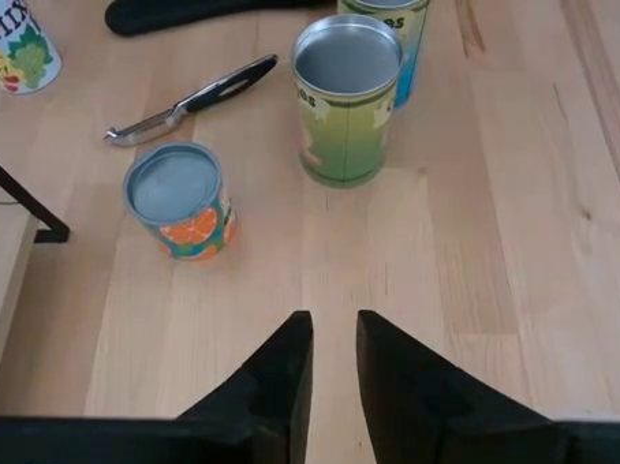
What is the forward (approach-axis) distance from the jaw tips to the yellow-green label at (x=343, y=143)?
About 8.0 inches.
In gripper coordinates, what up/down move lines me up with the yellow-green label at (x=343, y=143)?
0.9 inches up.
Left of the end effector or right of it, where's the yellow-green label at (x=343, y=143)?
Right.
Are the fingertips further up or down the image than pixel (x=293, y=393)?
Up.
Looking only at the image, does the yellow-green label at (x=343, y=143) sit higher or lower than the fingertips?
Higher.
